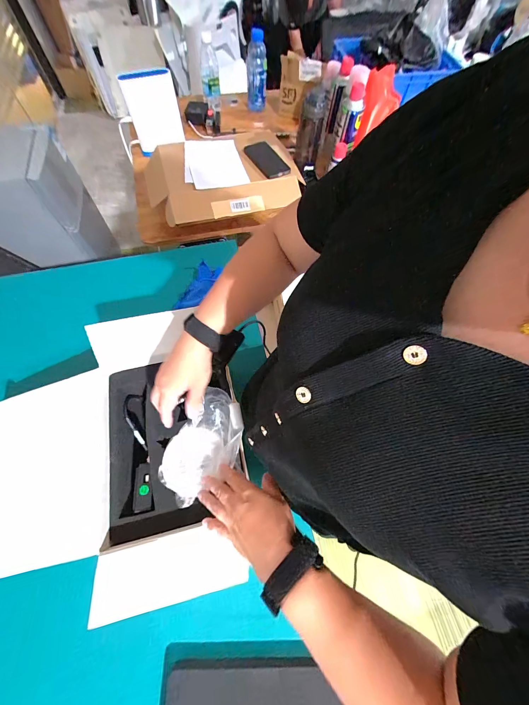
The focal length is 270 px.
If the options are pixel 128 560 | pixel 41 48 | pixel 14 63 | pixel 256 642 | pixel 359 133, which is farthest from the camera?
pixel 41 48

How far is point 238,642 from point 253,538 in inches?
10.31

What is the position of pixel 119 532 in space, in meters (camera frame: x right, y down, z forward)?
(-0.203, 0.252, 0.385)

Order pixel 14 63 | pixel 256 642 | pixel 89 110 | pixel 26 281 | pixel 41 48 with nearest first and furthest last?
pixel 256 642 → pixel 26 281 → pixel 14 63 → pixel 41 48 → pixel 89 110

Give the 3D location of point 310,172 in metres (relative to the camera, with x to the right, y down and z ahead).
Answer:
(0.155, -0.605, 0.925)

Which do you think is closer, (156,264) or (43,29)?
(156,264)

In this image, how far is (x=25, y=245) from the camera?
1.074 metres

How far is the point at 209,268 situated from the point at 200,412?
413mm

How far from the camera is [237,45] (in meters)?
1.609

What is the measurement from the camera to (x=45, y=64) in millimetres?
1578

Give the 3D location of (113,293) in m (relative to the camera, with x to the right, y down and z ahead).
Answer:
(-0.358, -0.139, 0.650)

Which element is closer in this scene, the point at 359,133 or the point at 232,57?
the point at 359,133

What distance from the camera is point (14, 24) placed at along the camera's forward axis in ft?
4.541

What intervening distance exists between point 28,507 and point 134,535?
0.592 ft

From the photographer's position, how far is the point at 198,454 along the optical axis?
0.432 m

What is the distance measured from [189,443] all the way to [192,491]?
0.071m

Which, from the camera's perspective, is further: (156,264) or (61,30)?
(61,30)

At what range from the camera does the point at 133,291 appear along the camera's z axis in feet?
2.179

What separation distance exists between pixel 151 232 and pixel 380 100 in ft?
2.527

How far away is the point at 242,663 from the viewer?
388mm

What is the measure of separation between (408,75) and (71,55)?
183.8 cm

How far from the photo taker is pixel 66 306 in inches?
24.67

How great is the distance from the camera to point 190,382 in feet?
1.247
